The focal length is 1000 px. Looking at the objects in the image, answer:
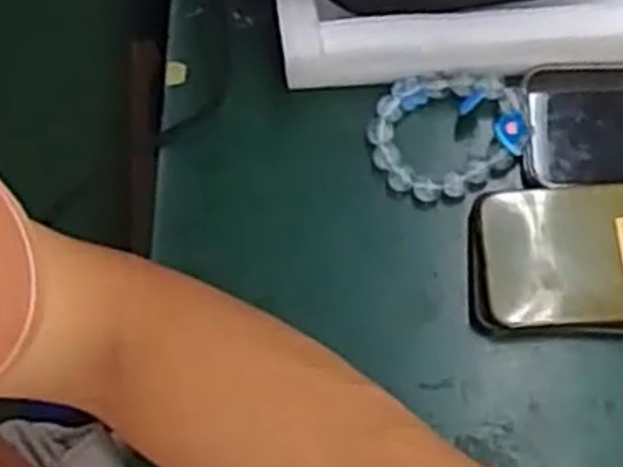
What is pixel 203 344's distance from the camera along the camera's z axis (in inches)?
18.47

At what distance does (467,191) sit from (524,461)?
0.486 feet

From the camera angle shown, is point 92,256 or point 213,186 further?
point 213,186

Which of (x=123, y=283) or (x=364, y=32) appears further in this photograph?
(x=364, y=32)

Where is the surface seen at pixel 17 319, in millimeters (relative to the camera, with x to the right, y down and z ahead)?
(-114, 33, 398)

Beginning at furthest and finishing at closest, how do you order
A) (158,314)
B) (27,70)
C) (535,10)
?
(27,70)
(535,10)
(158,314)

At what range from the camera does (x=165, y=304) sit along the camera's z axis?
0.474m

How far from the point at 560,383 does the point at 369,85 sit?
7.86 inches

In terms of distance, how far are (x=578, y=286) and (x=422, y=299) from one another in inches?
3.27

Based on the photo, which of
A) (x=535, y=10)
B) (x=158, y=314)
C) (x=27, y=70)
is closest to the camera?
(x=158, y=314)

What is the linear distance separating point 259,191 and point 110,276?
127mm

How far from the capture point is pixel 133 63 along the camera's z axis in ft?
4.625

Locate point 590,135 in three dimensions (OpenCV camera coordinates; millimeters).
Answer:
(156, -55, 550)

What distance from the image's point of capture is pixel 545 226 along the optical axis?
52.5 cm

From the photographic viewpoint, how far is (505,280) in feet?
1.704

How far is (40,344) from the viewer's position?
1.495 feet

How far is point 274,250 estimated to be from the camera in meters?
0.561

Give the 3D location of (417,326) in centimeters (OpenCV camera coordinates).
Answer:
(5.7, 5.0, 53.4)

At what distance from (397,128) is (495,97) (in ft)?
0.193

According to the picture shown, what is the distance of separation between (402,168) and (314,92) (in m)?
0.076

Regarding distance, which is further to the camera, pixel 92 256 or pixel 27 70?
pixel 27 70

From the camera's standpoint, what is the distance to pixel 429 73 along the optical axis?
56.3cm

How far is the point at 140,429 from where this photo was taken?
479mm
